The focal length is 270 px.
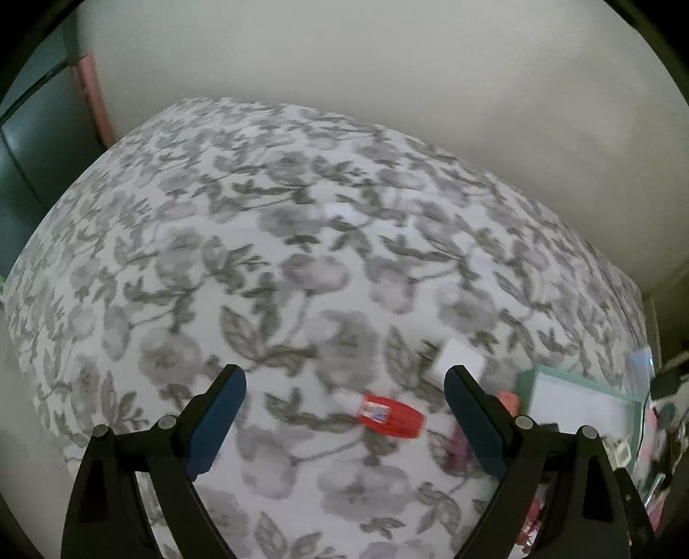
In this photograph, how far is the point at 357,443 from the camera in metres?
0.184

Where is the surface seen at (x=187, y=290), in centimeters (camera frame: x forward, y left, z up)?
(22.9, 15.4, 0.5)

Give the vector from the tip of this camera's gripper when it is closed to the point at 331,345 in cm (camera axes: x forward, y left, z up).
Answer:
(8.8, 1.0, -0.8)

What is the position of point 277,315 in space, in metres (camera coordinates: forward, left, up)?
(0.227, 0.058, -0.017)

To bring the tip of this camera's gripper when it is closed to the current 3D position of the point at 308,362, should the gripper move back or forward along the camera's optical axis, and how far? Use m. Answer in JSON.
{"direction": "forward", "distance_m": 0.080}

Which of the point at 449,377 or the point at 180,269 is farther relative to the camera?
the point at 180,269

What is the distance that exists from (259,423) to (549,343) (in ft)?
1.023

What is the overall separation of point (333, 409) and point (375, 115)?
1.583ft

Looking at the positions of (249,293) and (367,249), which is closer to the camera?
(249,293)

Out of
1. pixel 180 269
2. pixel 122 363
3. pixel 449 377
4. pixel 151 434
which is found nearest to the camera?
pixel 151 434

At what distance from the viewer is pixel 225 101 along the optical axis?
1.451 ft

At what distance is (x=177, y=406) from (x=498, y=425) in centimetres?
22.9

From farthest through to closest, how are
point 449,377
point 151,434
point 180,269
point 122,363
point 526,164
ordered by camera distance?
1. point 526,164
2. point 180,269
3. point 122,363
4. point 449,377
5. point 151,434

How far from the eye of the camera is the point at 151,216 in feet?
0.885

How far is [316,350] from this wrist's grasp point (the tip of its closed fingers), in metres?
0.089

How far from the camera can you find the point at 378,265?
26.0 centimetres

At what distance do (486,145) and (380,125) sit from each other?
0.193m

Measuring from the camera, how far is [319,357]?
21.4cm

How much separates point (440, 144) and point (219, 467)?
55.4 centimetres

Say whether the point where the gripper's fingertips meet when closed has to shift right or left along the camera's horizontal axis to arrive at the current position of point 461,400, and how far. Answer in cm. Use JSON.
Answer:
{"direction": "right", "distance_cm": 4.7}

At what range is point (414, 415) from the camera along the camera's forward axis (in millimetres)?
180

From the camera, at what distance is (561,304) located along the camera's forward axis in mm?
258

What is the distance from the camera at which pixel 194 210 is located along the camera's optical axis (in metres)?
0.277

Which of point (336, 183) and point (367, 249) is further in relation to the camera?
point (336, 183)

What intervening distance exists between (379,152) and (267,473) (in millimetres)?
414

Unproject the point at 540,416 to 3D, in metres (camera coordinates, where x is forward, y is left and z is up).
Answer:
(0.195, -0.202, -0.124)

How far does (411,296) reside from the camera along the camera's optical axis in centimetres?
24.7
